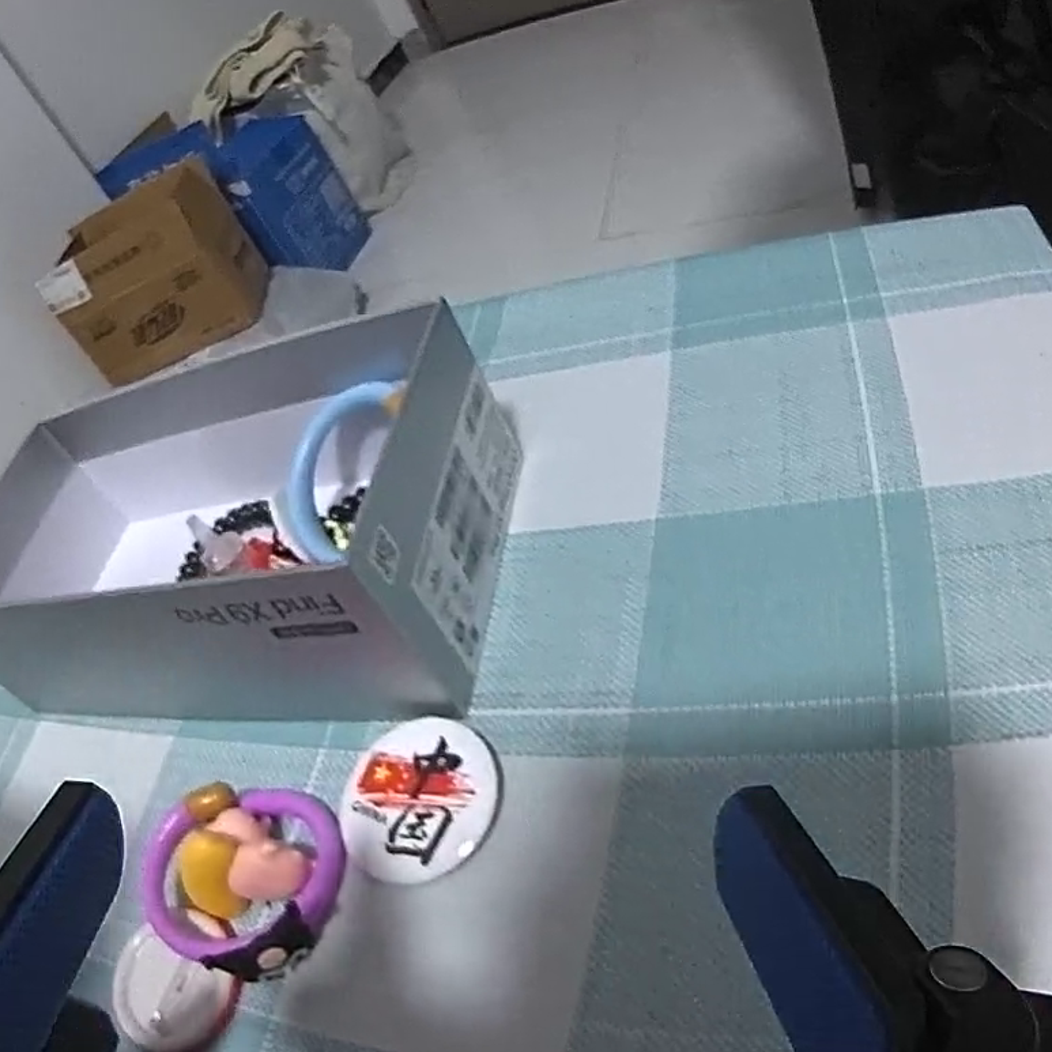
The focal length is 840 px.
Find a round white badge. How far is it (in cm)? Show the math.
Location: (418, 806)
Endpoints: (380, 880), (459, 723)
Span in the image = sqrt((459 - 380)^2 + (880 - 723)^2) = 176 px
Physical span ≈ 4.2 cm
Depth = focal length * physical span / span in the image = 840 * 4.2 / 176 = 20.0 cm
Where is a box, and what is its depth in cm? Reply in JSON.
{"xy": [71, 603], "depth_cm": 21.0}
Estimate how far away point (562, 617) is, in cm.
21.7
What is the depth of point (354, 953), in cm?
17.9
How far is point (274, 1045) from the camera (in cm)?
17.0
